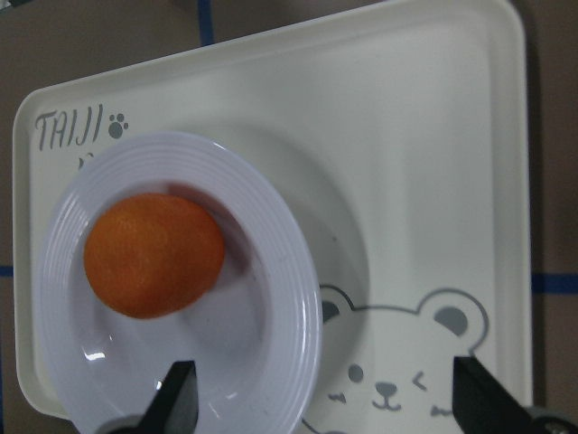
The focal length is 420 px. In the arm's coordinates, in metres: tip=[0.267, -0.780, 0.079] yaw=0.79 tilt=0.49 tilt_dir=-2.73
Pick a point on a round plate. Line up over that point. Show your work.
Round plate: pixel (249, 334)
Where the gripper would land: (378, 332)
Gap right in the picture ~ -0.081 m
Gap up in the picture ~ -0.006 m
Picture right, in the arm's axes = (cos(yaw), sin(yaw)) = (cos(0.79), sin(0.79)) = (0.704, 0.710)
Picture up, in the arm's axes = (-sin(yaw), cos(yaw)) = (-0.710, 0.704)
Move = gap right * picture right + gap up * picture up = -0.081 * (0.704, 0.710) + (-0.006) * (-0.710, 0.704) = (-0.053, -0.062) m
Target = tip + move = (0.267, -0.780) + (-0.053, -0.062) = (0.214, -0.842) m
Length of the move = sqrt((-0.053)**2 + (-0.062)**2) = 0.082 m
Already lined up (within 0.02 m)? 0.082 >= 0.02, so no
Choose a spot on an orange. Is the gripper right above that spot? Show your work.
Orange: pixel (155, 248)
Where the gripper would land: (378, 332)
Gap right in the picture ~ -0.099 m
Gap up in the picture ~ 0.049 m
Picture right, in the arm's axes = (cos(yaw), sin(yaw)) = (cos(0.79), sin(0.79)) = (0.704, 0.710)
Picture up, in the arm's axes = (-sin(yaw), cos(yaw)) = (-0.710, 0.704)
Move = gap right * picture right + gap up * picture up = -0.099 * (0.704, 0.710) + 0.049 * (-0.710, 0.704) = (-0.104, -0.036) m
Target = tip + move = (0.267, -0.780) + (-0.104, -0.036) = (0.163, -0.816) m
Length of the move = sqrt((-0.104)**2 + (-0.036)**2) = 0.110 m
Lined up (within 0.02 m)? 0.110 >= 0.02, so no
